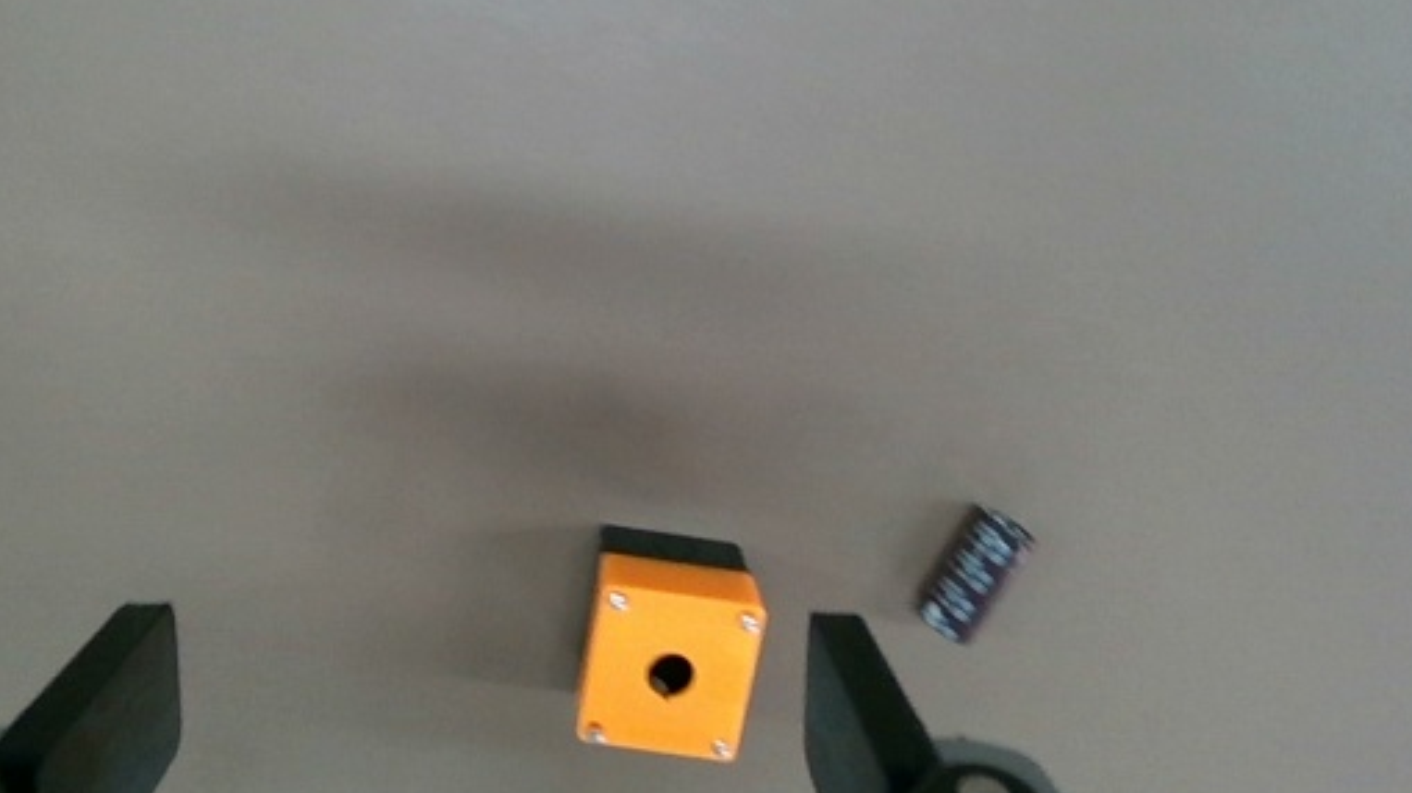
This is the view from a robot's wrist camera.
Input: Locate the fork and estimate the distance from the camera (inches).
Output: I don't see a fork.
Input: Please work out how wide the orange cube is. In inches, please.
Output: Probably around 3.0 inches.
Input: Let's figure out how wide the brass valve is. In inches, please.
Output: I can't answer that: there isn't a brass valve in the photo.
